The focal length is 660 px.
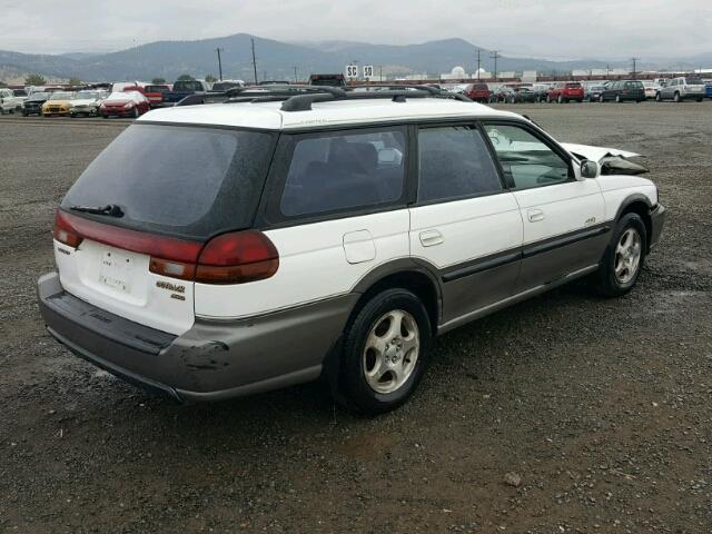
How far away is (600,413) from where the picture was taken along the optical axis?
12.1 ft

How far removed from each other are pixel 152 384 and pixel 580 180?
11.2 feet

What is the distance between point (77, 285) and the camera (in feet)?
11.8

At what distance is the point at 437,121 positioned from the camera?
400cm

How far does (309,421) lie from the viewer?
12.1 ft

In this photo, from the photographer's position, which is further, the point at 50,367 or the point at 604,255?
the point at 604,255

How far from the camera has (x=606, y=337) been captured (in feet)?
15.6

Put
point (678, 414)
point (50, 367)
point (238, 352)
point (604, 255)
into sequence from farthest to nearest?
point (604, 255) → point (50, 367) → point (678, 414) → point (238, 352)

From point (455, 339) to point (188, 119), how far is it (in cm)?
244

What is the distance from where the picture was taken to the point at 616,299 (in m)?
5.52

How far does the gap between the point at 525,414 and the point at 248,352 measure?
5.44ft

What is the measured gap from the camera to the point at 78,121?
1246 inches

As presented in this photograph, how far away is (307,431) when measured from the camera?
3.60 meters

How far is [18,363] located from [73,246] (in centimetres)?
136

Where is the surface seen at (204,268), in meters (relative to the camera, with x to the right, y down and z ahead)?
(-0.67, 0.01, 2.95)

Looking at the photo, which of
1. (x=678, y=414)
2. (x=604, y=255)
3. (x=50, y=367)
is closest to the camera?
(x=678, y=414)

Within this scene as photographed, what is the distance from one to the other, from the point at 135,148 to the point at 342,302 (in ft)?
4.63

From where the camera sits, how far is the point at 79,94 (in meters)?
37.6

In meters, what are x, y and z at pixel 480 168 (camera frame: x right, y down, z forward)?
(0.78, -0.62, 4.20)

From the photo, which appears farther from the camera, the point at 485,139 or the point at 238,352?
the point at 485,139

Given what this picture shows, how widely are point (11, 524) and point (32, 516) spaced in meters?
0.08

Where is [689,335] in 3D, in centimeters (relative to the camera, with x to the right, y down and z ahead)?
(237, 49, 474)
